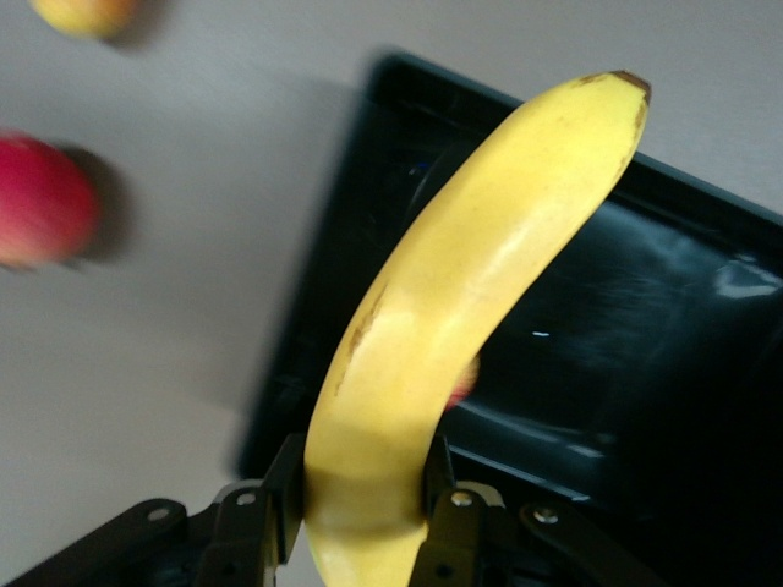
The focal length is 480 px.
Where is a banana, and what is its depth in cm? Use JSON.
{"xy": [520, 196], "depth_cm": 11.2}
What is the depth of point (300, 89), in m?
0.300
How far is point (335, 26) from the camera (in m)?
0.288
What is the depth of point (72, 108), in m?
0.314
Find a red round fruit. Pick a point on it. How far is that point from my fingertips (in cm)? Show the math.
Where the fingertips would meet: pixel (365, 477), depth ~ 16.4 cm
Red round fruit: pixel (50, 208), depth ~ 28.0 cm
Forward = object depth - fingertip depth = 28.0 - 16.4 = 11.6 cm
Right of the fingertips ~ -19.5 cm
Down from the fingertips ~ -11.6 cm
Distance = sqrt(forward**2 + right**2 + down**2) = sqrt(11.6**2 + (-19.5)**2 + (-11.6)**2) = 25.5 cm
